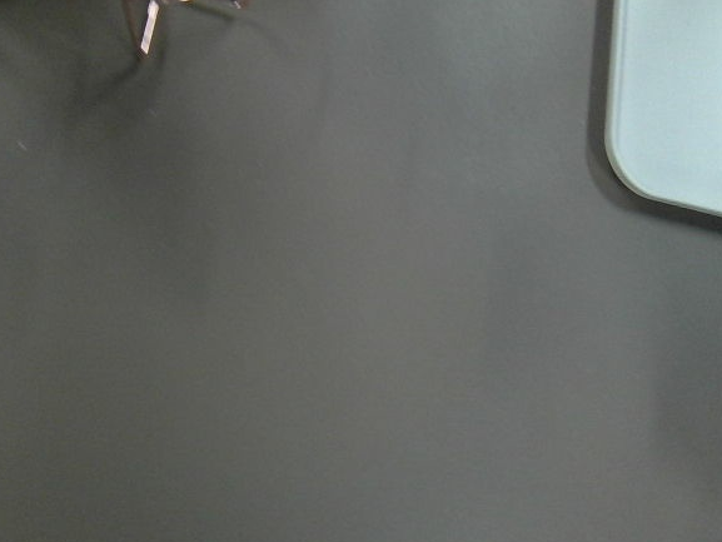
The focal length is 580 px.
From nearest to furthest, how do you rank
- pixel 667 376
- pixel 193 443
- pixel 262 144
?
pixel 193 443 → pixel 262 144 → pixel 667 376

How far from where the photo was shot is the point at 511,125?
35.3 centimetres

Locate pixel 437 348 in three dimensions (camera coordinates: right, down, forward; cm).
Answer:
(4.2, 4.3, 32.2)

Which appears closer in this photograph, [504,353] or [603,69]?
[504,353]

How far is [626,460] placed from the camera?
1.127ft

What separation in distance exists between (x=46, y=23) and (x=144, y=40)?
0.155ft

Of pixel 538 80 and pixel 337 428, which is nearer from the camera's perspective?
pixel 337 428

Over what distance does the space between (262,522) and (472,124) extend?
0.25 m

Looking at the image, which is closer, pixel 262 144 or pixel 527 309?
pixel 262 144

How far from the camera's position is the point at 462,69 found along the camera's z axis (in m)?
0.35

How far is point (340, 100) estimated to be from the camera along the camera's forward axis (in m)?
0.33

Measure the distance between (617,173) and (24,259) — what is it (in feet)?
1.10

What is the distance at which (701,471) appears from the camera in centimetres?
35.5

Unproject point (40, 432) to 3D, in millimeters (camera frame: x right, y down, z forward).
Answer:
(-150, 76, 267)

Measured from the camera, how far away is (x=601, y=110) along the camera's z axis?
1.218ft

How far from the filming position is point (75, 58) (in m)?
0.29

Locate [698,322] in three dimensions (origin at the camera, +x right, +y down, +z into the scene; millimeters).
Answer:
(212, 32, 369)

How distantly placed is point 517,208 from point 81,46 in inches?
9.91

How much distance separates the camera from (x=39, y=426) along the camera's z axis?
0.27 metres

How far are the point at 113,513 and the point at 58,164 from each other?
0.17m

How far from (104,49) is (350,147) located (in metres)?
0.14

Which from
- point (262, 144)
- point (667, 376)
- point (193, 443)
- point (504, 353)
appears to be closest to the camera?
point (193, 443)

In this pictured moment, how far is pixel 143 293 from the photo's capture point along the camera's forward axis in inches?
11.29
